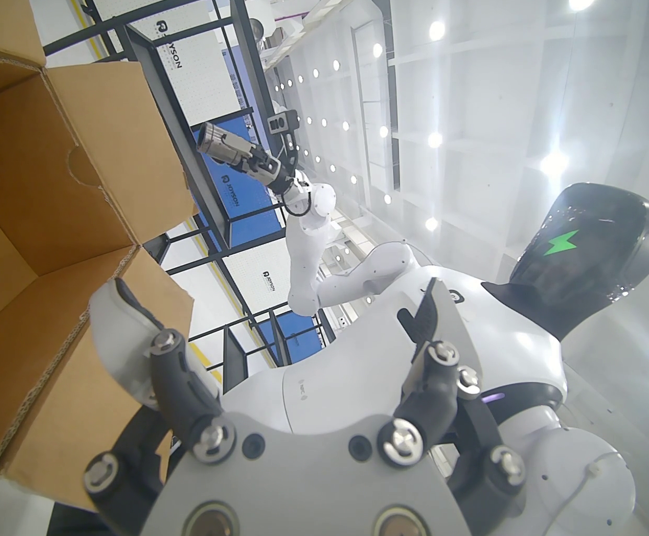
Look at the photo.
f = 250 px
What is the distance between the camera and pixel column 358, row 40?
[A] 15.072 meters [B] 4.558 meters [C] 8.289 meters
[B]
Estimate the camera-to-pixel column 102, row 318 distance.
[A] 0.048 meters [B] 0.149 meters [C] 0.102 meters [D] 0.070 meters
[D]
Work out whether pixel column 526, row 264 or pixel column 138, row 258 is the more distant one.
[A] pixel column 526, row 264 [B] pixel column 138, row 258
[A]
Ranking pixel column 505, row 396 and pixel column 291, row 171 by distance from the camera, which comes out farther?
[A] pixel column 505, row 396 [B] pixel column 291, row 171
[B]
